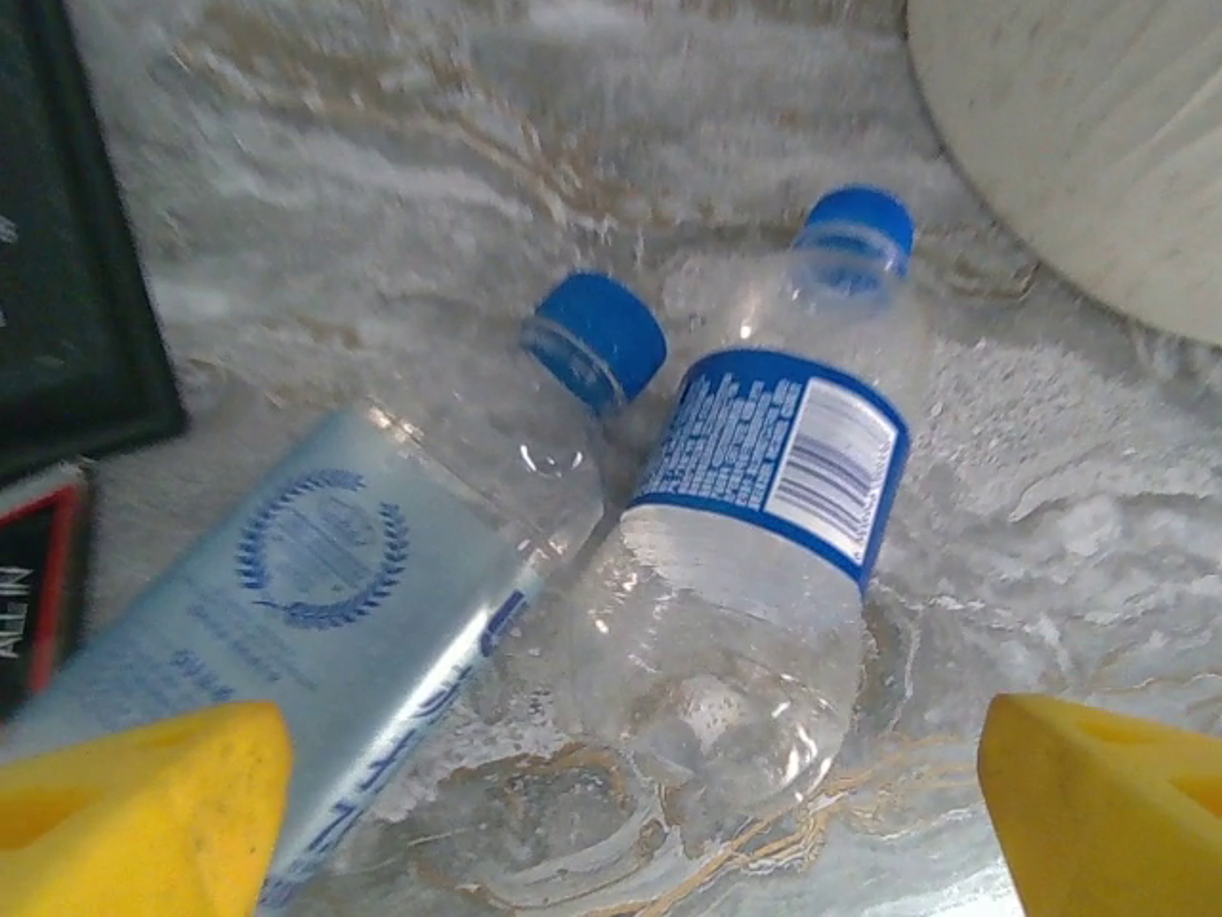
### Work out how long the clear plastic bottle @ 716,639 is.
The actual length of the clear plastic bottle @ 716,639 is close to 16.0 cm.

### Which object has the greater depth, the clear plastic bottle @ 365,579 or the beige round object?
In this photo, of the clear plastic bottle @ 365,579 and the beige round object, the more distant one is the beige round object.

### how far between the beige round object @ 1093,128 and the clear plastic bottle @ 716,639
The direct distance between the beige round object @ 1093,128 and the clear plastic bottle @ 716,639 works out to 17.4 cm.

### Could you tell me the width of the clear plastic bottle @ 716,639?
Measured across, the clear plastic bottle @ 716,639 comes to 5.1 cm.

